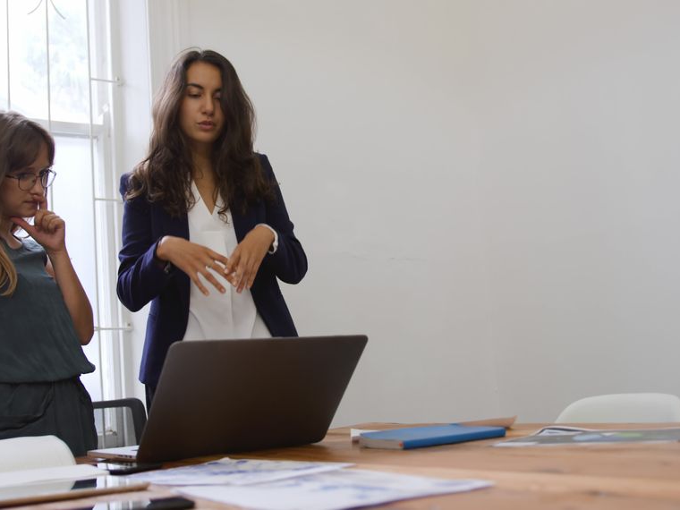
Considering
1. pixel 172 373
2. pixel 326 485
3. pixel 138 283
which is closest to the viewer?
pixel 326 485

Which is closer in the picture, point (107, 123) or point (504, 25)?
point (107, 123)

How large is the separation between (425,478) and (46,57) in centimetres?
253

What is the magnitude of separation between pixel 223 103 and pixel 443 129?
6.03 feet

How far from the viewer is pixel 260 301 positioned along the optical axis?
192cm

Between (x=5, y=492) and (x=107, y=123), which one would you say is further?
(x=107, y=123)

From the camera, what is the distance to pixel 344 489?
725mm

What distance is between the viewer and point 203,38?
3.05 metres

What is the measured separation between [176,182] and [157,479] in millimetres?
1131

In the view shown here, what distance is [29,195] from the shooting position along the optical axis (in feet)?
5.84

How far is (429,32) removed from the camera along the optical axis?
3.75 m

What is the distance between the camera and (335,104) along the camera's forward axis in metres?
3.38

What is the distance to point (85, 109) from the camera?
2953 millimetres

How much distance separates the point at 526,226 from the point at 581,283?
365 millimetres

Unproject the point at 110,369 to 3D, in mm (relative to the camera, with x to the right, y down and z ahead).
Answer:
(-804, 403, 2852)

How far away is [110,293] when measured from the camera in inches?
112

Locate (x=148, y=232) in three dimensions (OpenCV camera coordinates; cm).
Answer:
(-46, -5, 195)

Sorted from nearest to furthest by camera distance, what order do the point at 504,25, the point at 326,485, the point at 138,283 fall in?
the point at 326,485, the point at 138,283, the point at 504,25

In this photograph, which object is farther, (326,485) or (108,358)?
(108,358)

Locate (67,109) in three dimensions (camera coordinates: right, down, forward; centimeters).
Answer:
(-98, -52, 292)

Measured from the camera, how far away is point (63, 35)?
9.61ft

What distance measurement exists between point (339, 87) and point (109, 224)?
44.7 inches

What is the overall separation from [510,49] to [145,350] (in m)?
2.47
